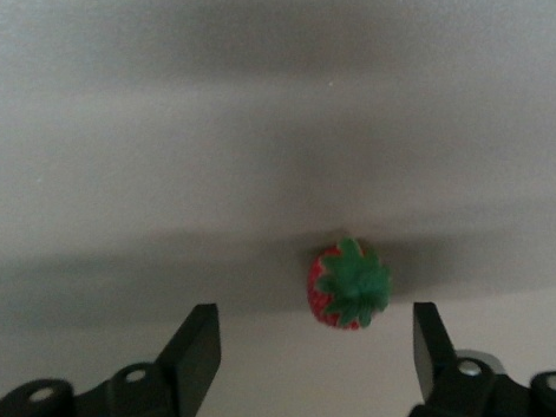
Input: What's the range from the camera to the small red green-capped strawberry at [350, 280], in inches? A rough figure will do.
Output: 7 in
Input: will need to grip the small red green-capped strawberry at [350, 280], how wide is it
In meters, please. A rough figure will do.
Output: 0.03 m
